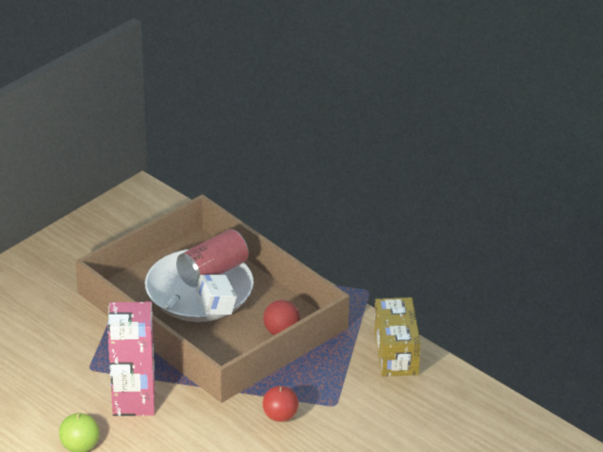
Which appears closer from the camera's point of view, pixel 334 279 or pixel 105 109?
pixel 105 109

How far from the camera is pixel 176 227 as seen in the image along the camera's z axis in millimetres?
4085

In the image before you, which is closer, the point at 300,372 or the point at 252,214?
the point at 300,372

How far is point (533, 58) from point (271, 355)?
2.33 metres

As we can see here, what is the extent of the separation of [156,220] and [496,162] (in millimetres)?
1688

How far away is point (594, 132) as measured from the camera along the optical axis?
5649mm

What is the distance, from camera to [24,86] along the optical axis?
392.3cm

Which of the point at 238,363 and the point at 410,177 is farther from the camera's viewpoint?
the point at 410,177

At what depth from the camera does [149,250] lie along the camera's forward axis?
13.323 feet

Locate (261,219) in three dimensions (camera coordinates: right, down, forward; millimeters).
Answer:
(-98, -15, 5338)

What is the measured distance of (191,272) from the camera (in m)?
3.90

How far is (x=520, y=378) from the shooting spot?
489.0 cm

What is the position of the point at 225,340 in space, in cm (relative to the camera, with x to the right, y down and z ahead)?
(-13.4, 20.3, 388.4)

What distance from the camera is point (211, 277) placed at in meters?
3.88

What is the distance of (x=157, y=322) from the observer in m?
3.81

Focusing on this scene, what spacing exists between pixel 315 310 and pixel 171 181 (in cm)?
156.8

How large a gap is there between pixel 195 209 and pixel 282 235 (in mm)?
1201

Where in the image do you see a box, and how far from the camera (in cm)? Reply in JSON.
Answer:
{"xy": [215, 295], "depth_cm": 383.3}
